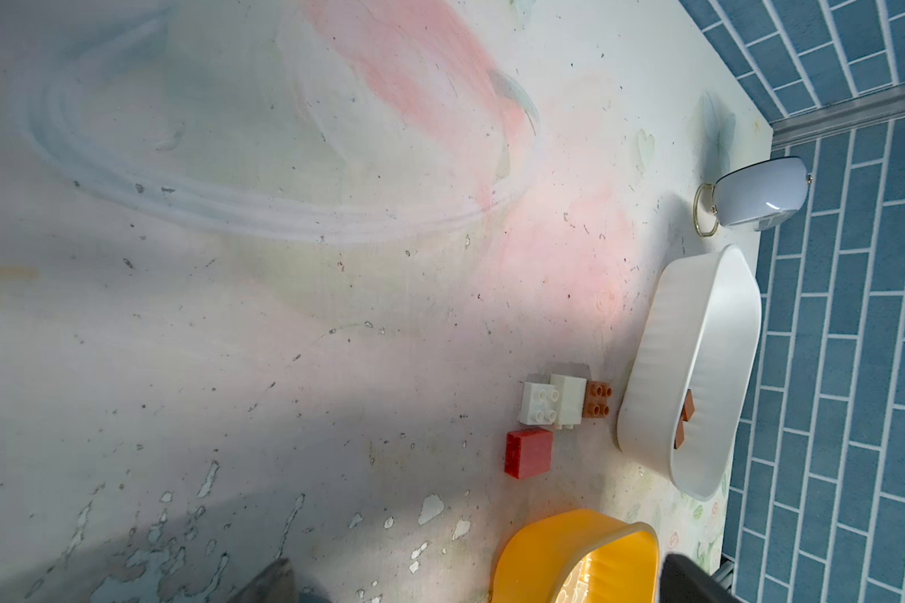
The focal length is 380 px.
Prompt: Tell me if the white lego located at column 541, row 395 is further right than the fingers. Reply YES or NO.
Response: YES

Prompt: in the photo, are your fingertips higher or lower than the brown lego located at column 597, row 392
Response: In the photo, the fingertips appear lower than the brown lego located at column 597, row 392.

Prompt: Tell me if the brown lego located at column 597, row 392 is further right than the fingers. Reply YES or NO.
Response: YES

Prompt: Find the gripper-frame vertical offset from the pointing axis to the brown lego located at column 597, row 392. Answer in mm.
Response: In the end effector's frame, the vertical correction needed to align with the brown lego located at column 597, row 392 is 96 millimetres down.

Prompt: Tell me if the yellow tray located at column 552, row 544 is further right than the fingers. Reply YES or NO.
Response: YES

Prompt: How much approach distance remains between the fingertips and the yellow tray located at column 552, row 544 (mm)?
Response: 135 millimetres.

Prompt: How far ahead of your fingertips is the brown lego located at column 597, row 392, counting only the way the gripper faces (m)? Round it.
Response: Close to 0.23 metres.

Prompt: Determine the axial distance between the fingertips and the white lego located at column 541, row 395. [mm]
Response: 197 millimetres in the pointing direction.

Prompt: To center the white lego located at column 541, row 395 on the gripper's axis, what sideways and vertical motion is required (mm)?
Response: It's 55 millimetres right and 77 millimetres down in the gripper's frame.

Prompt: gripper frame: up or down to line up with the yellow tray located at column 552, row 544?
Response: Move down.

